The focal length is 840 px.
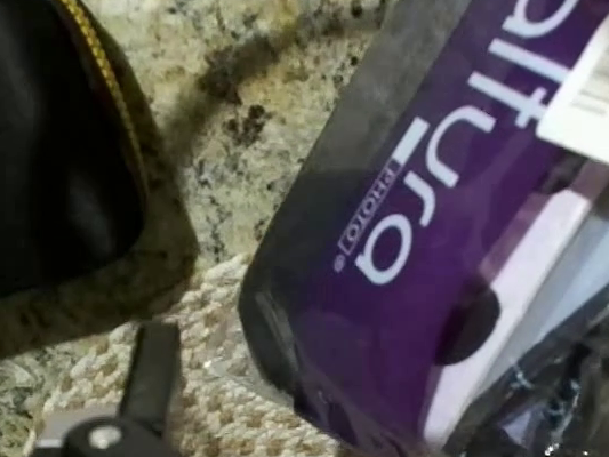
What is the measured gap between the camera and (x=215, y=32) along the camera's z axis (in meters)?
0.280

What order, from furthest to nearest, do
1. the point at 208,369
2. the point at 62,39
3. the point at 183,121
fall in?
the point at 208,369, the point at 183,121, the point at 62,39

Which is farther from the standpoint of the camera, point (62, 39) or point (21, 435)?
point (21, 435)

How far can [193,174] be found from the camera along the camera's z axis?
299 mm

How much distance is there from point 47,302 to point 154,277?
1.78 inches

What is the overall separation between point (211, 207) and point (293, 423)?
0.326 ft

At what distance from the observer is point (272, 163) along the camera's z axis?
29.7 cm

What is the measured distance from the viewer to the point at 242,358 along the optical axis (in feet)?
1.077

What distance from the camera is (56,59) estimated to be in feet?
0.782

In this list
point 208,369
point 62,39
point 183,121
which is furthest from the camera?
point 208,369

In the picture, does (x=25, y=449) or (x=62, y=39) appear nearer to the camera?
(x=62, y=39)

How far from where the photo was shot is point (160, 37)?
28.1 cm

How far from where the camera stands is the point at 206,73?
0.935ft

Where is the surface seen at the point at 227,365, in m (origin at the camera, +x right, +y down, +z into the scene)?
(-0.031, 0.054, 0.329)

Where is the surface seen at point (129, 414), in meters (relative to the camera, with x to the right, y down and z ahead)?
(-0.026, 0.027, 0.121)

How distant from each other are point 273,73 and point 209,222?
2.33 inches

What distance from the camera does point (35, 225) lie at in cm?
25.0

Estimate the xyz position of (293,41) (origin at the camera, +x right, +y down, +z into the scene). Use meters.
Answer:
(-0.004, -0.061, 0.280)

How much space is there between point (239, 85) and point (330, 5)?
1.56 inches

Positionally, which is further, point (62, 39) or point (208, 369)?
point (208, 369)

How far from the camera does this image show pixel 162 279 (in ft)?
1.036

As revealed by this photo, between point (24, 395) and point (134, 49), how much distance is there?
0.154 meters

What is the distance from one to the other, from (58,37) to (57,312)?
0.125 metres
